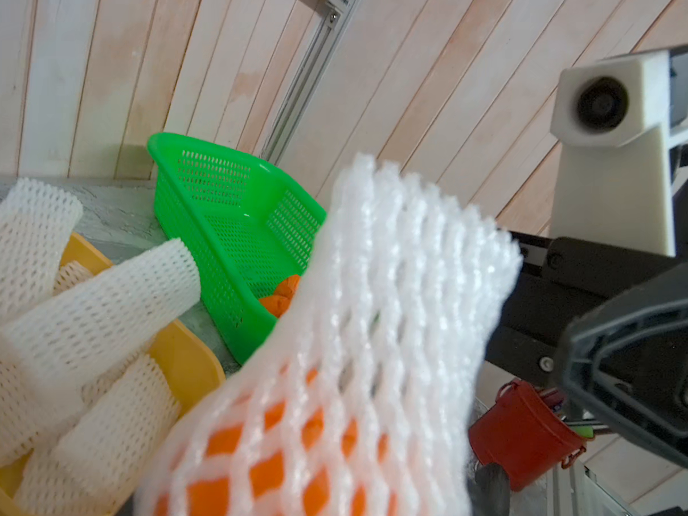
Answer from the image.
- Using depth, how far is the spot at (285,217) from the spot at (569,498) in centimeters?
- 56.6 centimetres
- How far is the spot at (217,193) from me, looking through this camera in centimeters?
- 59.6 centimetres
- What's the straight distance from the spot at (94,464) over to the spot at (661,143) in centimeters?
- 32.2 centimetres
